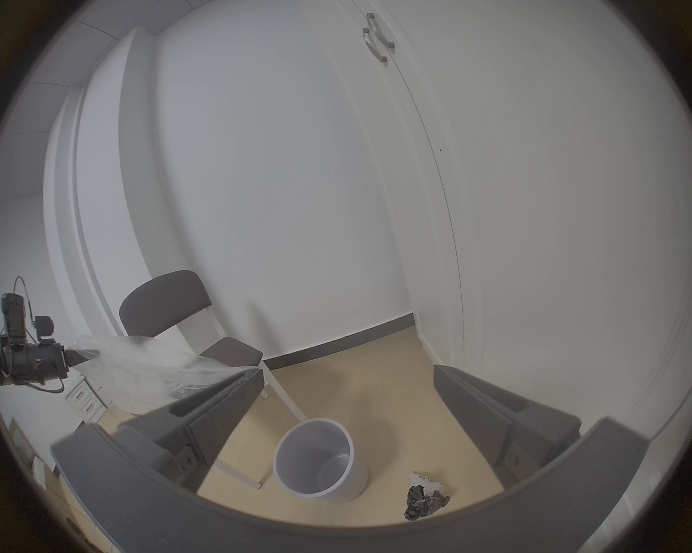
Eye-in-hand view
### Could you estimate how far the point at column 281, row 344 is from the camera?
104.7 centimetres

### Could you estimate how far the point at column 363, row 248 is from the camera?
91.8 centimetres

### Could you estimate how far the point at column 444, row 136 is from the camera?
22.0 centimetres

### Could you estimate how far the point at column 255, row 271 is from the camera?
91.0 centimetres

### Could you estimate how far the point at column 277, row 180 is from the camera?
78.9 centimetres

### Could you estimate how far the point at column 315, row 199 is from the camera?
83.1 centimetres

